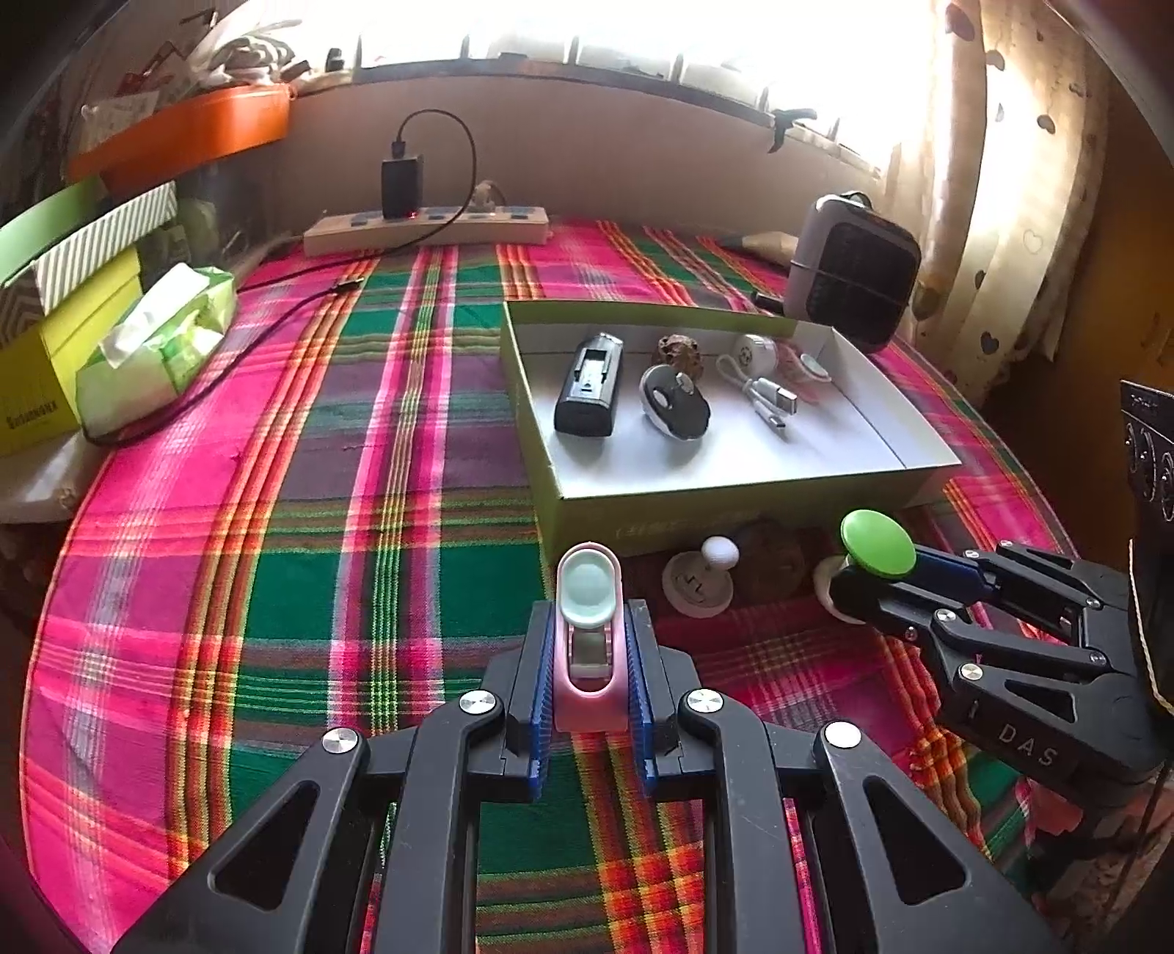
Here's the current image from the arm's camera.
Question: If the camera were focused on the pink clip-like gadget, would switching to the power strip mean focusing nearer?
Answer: No

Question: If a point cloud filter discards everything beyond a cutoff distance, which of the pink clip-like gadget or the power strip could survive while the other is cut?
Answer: The pink clip-like gadget

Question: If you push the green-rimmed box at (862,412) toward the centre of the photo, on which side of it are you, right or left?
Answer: Right

